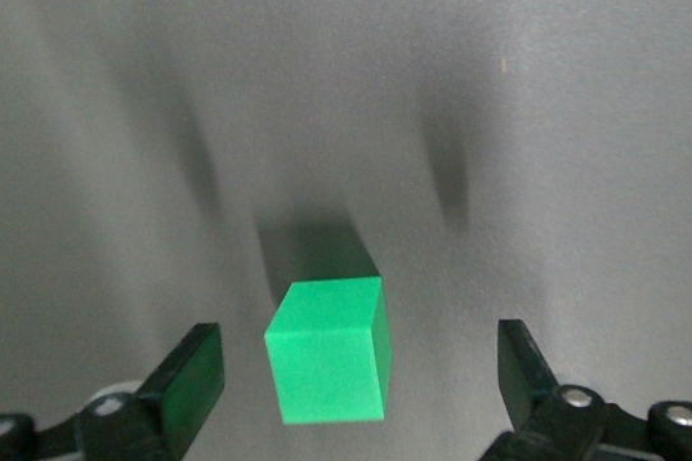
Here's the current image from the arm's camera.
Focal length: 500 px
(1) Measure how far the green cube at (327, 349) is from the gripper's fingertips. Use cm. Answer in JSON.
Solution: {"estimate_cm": 1.5}
